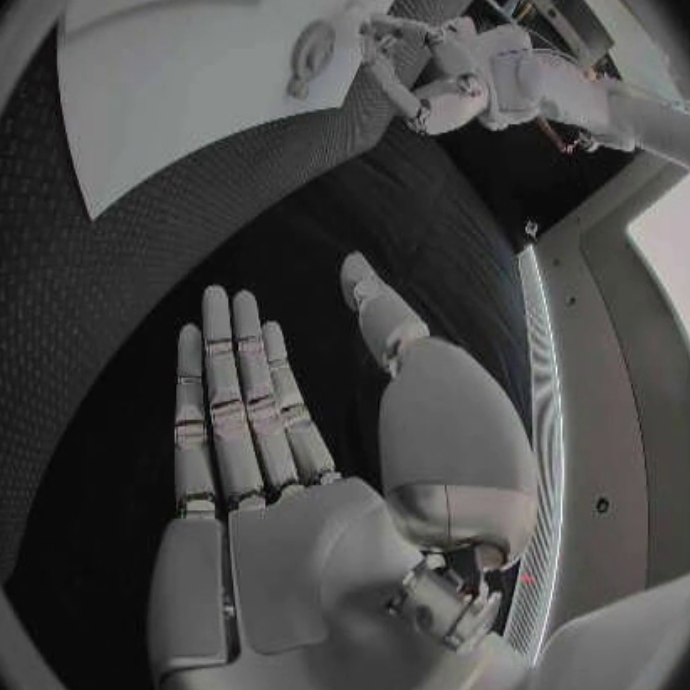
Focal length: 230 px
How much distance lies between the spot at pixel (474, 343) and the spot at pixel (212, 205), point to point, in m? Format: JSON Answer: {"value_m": 1.38}
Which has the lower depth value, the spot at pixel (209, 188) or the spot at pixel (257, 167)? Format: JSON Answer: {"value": "spot at pixel (209, 188)"}
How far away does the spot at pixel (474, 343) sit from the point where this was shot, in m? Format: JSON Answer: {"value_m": 1.24}
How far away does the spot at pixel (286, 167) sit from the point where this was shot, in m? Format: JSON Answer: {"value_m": 0.33}
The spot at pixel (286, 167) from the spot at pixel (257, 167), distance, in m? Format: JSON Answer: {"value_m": 0.08}
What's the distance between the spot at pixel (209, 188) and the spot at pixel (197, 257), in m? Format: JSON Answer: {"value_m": 0.09}
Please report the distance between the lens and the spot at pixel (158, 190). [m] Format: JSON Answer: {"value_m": 0.15}
